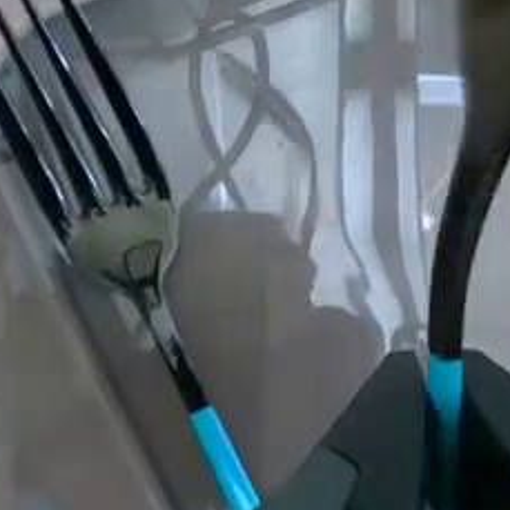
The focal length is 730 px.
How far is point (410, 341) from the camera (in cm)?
15.1
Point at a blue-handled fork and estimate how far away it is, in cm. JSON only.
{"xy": [114, 223], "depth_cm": 13.7}
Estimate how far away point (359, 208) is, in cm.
14.9
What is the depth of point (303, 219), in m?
0.15
